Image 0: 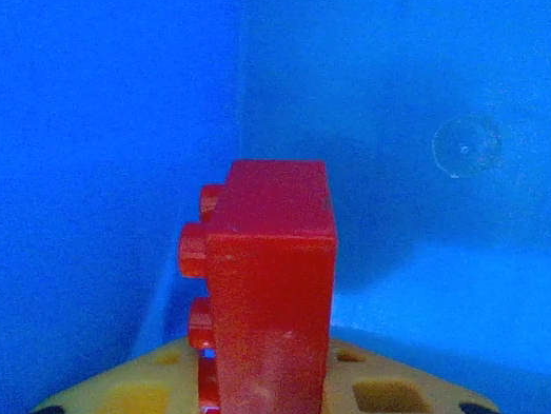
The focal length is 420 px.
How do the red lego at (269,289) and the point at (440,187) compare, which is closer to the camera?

red lego at (269,289)

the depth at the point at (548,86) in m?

0.103

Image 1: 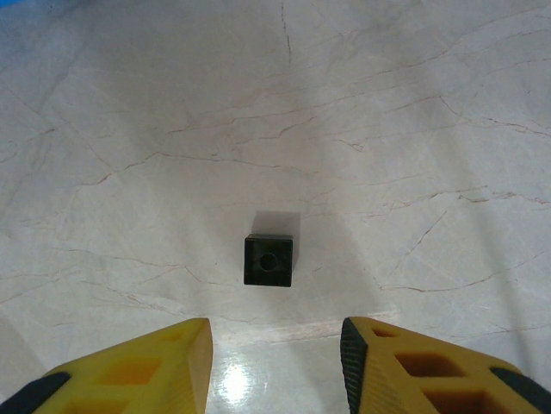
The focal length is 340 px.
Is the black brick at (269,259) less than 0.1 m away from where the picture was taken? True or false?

false

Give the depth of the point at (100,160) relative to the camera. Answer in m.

0.252

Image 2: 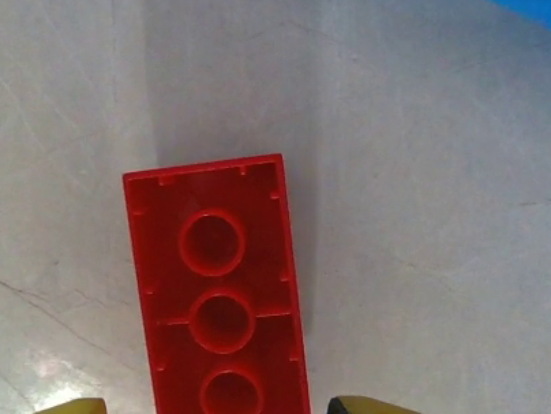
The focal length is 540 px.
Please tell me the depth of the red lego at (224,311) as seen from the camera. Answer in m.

0.108

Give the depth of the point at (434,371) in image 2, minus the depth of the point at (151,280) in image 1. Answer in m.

-0.125

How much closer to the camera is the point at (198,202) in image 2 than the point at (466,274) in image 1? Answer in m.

0.132

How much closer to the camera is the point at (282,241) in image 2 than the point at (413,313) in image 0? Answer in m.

0.020

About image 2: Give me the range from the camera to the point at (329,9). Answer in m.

0.122

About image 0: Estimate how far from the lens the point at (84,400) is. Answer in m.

0.064

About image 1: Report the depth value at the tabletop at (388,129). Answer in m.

0.235

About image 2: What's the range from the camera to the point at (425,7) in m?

0.122

